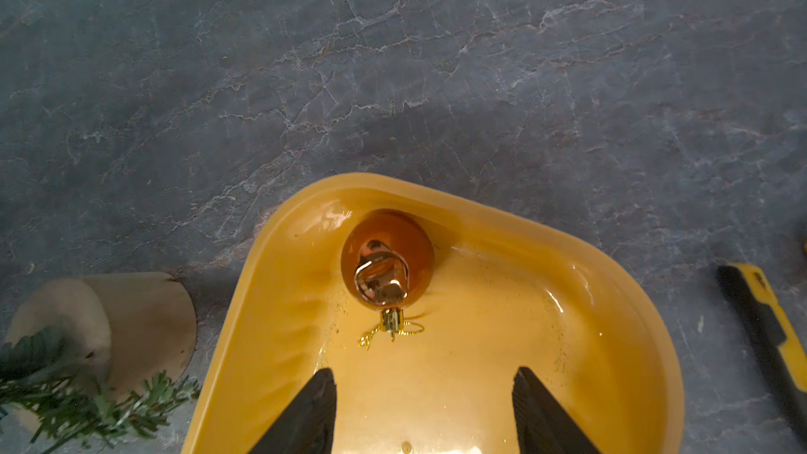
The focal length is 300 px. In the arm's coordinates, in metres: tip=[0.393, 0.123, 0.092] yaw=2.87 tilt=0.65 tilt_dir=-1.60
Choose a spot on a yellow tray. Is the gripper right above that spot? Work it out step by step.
Yellow tray: at (531, 300)
Going straight down, the gripper lands at: (452, 343)
Offset right in the image ≈ 0.041 m
Offset up in the image ≈ 0.023 m
Image right, in the arm's axes = (cos(yaw), sin(yaw)) = (cos(2.87), sin(2.87)) = (-0.963, 0.268)
Image up, in the arm's axes = (-sin(yaw), cos(yaw)) = (-0.268, -0.963)
Move = offset right · image right + offset up · image up = 0.041 · (-0.963, 0.268) + 0.023 · (-0.268, -0.963) = (-0.046, -0.011) m
New position = tip + move = (0.393, 0.123) + (-0.046, -0.011) = (0.347, 0.112) m
Distance to move = √((-0.046)² + (-0.011)²) = 0.047 m
Lined up (within 0.02 m)? 0.047 ≥ 0.02, so no
